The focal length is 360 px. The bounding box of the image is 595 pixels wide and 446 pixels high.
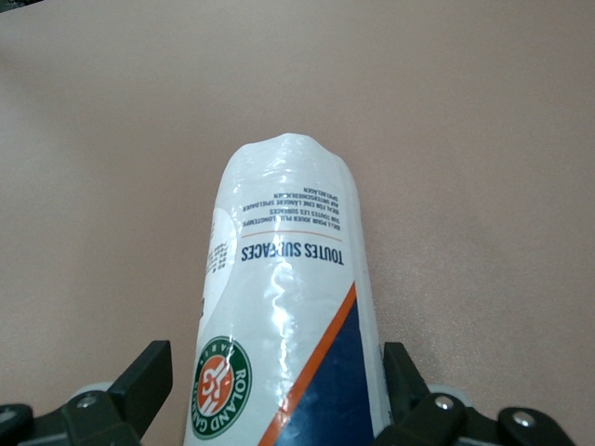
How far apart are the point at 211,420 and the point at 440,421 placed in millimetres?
69

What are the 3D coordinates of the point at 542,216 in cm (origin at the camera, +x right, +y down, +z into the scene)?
(12.9, -0.5, 19.1)

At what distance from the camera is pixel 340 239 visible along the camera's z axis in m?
0.14

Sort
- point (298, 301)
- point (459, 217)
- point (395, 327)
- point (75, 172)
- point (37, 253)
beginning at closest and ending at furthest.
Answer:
point (298, 301), point (395, 327), point (459, 217), point (37, 253), point (75, 172)

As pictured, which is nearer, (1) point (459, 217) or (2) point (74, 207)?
(1) point (459, 217)

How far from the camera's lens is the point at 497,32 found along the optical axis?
0.930 feet

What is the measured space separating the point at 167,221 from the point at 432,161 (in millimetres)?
180

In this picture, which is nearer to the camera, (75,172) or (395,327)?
(395,327)

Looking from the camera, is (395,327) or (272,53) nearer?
(395,327)

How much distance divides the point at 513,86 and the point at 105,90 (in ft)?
1.22

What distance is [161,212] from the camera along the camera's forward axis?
0.834 ft

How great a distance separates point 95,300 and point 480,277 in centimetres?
22.5

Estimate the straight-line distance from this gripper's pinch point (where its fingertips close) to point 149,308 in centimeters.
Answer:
9.4

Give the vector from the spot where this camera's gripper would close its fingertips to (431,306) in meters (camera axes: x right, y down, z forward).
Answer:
(0.075, -0.023, 0.014)

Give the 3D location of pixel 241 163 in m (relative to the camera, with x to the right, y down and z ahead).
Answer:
(-0.028, -0.030, 0.170)

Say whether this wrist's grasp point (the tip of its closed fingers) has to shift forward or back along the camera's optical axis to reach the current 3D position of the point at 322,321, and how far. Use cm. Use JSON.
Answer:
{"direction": "back", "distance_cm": 4.0}

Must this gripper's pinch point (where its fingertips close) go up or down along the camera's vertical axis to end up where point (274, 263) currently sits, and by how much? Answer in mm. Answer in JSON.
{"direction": "up", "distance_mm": 49}

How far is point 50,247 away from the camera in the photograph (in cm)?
25.9

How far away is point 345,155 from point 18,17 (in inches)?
24.35

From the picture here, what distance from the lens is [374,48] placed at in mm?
307

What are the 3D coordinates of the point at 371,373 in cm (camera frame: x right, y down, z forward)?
(2.4, 5.0, 12.3)

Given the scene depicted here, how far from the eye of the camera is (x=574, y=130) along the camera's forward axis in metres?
0.22

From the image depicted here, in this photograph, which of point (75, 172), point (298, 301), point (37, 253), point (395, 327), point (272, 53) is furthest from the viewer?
point (272, 53)

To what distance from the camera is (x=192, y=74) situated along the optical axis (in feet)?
1.14

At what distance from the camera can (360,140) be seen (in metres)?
0.25

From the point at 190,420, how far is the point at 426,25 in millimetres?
339

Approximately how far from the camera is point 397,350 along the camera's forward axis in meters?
0.14
